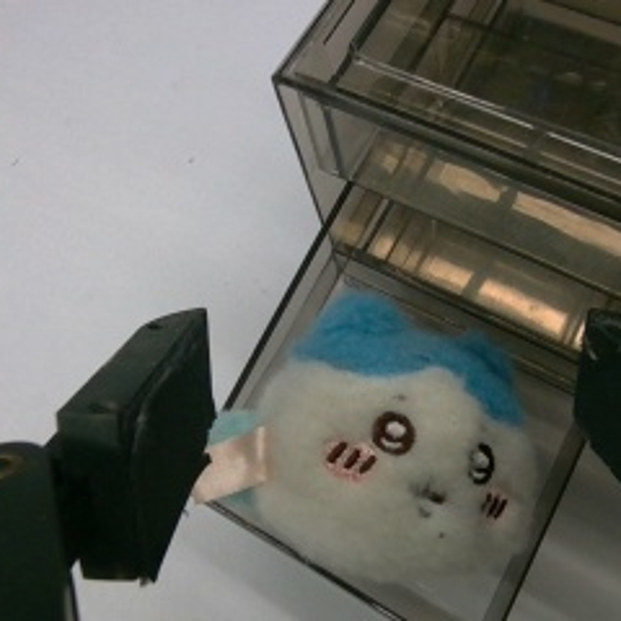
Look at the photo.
If the robot was trying to centre the box located at (578,156), did its aim overshoot to the left?

Yes.

Is the box located at (578,156) farther from the left or right edge of the photo?

Left.

